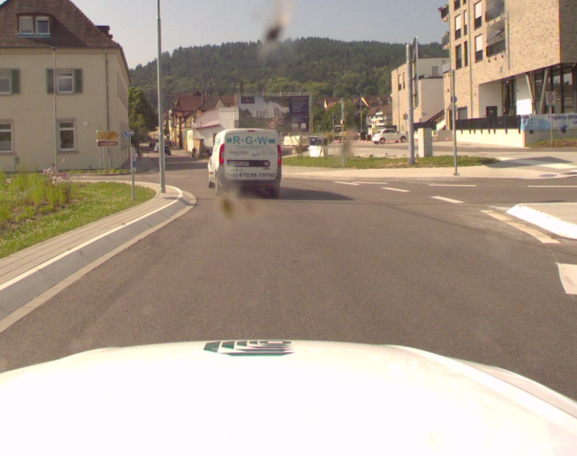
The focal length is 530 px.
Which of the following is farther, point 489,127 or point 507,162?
point 489,127

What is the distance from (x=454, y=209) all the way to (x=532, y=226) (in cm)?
245

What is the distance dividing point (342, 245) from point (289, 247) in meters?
0.78

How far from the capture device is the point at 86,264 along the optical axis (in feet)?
21.6

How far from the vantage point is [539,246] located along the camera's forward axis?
8.20 metres

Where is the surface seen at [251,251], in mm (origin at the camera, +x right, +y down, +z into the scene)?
(-553, 295, 7388)

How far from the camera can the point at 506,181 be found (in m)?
18.5

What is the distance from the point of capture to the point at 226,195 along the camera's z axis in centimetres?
1486

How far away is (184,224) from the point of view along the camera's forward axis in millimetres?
9517

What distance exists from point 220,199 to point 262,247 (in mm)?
6133

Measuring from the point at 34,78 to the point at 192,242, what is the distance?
3260 centimetres

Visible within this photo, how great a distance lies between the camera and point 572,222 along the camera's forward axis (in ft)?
30.7

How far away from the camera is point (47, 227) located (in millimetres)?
9346

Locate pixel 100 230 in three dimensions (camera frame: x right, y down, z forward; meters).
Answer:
(-2.87, 0.04, 7.95)

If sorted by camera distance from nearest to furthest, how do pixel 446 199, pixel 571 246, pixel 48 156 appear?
pixel 571 246, pixel 446 199, pixel 48 156

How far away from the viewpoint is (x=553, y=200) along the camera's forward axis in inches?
528

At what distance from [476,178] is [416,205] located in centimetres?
709

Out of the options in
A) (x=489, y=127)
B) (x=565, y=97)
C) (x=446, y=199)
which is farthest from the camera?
(x=489, y=127)

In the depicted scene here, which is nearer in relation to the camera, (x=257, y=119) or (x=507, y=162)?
(x=507, y=162)

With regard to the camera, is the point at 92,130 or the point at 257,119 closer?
the point at 92,130

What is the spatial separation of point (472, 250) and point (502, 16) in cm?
4360

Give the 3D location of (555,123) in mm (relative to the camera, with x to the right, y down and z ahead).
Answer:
(16707, -6687, 34931)

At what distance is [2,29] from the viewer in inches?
1335
